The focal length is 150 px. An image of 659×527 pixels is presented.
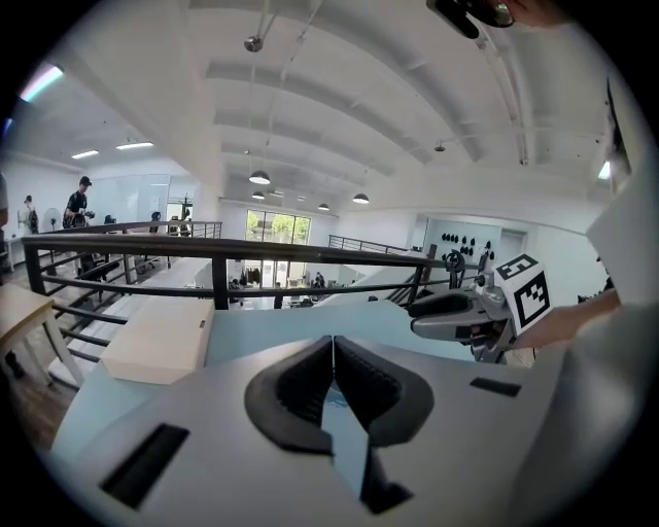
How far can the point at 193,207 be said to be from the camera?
3308 millimetres

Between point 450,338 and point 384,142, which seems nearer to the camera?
point 450,338

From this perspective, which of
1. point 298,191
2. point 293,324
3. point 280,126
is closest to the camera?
point 293,324

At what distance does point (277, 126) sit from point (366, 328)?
4716mm

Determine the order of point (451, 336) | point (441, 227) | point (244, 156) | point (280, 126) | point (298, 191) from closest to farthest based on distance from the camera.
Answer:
point (451, 336) < point (280, 126) < point (244, 156) < point (441, 227) < point (298, 191)

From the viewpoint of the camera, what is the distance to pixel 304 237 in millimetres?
6499

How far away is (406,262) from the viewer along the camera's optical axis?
1.077 meters

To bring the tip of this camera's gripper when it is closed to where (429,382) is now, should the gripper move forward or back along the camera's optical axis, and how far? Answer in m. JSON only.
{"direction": "back", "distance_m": 0.065}

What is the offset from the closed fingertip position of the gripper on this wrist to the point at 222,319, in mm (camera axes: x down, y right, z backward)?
(143, -381, -349)

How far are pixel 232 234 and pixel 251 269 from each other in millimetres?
1811

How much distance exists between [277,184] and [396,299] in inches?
234.45

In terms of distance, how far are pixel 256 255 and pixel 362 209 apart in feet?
19.437

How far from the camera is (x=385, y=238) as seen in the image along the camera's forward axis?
5330mm

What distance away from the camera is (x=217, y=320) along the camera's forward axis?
446 mm

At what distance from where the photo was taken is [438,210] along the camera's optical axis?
3632mm

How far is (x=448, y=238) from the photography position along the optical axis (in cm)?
471.4

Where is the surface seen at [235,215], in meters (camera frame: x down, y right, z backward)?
(-1.987, -3.966, -5.741)

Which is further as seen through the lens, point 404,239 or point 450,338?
point 404,239

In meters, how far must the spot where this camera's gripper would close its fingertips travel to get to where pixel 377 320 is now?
0.612

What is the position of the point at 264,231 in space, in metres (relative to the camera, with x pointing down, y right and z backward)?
(-1.340, -2.764, -6.108)

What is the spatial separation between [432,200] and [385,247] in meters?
2.162

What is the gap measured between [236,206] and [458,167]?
775.2cm

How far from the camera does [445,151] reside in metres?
2.831

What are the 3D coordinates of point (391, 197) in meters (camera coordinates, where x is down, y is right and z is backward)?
(-2.258, 2.084, -4.865)

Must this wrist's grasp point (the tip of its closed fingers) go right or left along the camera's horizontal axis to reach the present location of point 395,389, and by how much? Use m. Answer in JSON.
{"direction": "right", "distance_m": 0.019}

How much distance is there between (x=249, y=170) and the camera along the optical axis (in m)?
5.099
